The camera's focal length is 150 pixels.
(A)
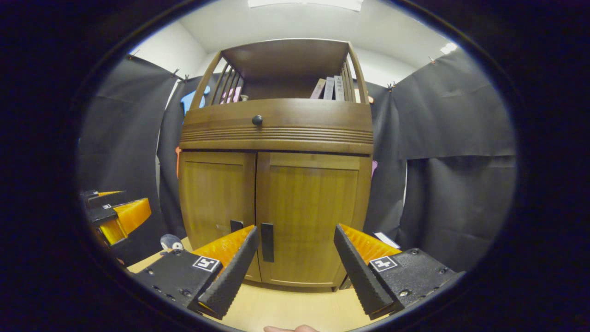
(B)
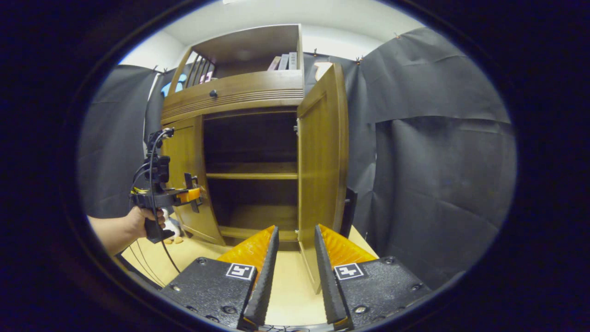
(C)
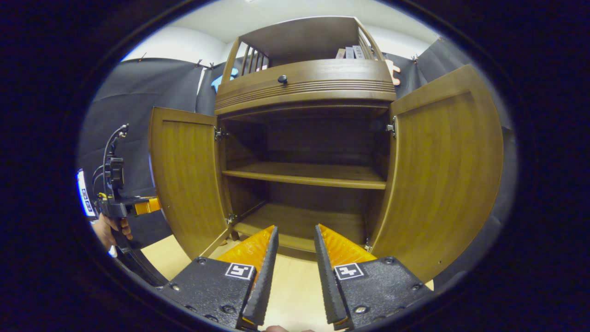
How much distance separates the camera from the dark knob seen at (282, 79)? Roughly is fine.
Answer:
309 mm
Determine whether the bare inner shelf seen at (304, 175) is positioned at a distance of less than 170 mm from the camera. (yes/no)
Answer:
no
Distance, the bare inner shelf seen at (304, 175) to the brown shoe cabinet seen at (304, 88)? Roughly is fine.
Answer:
272 mm
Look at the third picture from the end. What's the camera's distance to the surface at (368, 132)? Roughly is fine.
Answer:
309 mm
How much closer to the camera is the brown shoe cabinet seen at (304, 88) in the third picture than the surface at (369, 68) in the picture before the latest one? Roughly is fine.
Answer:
486 mm
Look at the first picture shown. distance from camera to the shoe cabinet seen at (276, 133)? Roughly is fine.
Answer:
317 mm
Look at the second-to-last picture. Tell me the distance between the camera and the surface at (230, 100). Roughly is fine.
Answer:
360 mm
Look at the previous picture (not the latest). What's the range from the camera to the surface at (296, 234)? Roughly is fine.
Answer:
545 mm
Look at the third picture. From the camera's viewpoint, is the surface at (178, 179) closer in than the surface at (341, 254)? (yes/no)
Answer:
no
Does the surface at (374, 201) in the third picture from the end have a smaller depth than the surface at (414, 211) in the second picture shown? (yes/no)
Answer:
no
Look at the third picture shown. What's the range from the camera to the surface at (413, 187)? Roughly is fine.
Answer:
200 mm
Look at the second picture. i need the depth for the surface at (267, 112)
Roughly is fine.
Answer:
386 mm
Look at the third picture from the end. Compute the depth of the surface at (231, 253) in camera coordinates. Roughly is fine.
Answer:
87 mm
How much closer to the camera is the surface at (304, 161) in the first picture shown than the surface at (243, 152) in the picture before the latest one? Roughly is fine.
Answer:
368 mm
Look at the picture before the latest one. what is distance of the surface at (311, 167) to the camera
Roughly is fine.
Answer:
279 mm
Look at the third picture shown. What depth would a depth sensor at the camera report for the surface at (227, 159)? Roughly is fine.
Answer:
490 mm
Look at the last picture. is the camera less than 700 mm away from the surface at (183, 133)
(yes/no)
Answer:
yes
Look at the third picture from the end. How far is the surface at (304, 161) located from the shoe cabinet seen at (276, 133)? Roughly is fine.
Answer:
95 mm
